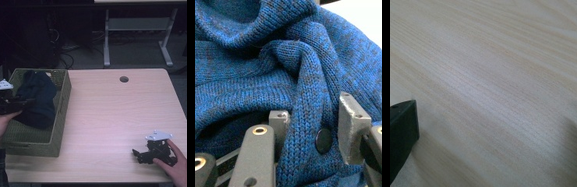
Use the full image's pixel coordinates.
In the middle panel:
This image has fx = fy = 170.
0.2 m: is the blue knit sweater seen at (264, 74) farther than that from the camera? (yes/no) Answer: no
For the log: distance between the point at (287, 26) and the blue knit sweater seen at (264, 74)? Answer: about 0.029 m
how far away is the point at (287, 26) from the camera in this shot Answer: about 0.092 m
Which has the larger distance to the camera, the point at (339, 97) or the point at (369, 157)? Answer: the point at (339, 97)
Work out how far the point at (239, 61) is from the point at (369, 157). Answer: about 0.081 m
